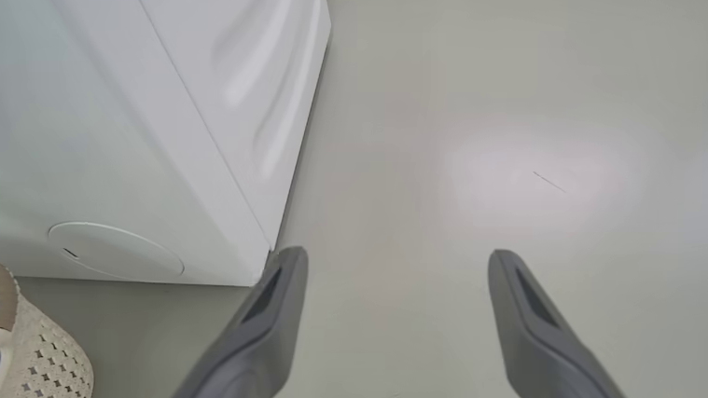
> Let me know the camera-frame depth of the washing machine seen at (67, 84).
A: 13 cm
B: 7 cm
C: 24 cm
C
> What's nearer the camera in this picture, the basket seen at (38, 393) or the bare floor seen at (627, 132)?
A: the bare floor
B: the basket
B
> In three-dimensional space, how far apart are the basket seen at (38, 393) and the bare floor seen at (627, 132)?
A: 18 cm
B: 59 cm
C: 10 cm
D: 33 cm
B
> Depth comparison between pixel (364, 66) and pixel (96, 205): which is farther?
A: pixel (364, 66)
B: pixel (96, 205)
A
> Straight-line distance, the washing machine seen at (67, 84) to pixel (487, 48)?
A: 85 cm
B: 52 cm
B
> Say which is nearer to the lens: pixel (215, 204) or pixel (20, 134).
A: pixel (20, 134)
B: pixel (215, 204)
A
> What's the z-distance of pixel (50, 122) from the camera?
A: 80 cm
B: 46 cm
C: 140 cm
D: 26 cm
D
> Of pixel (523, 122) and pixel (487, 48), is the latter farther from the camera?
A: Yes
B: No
A
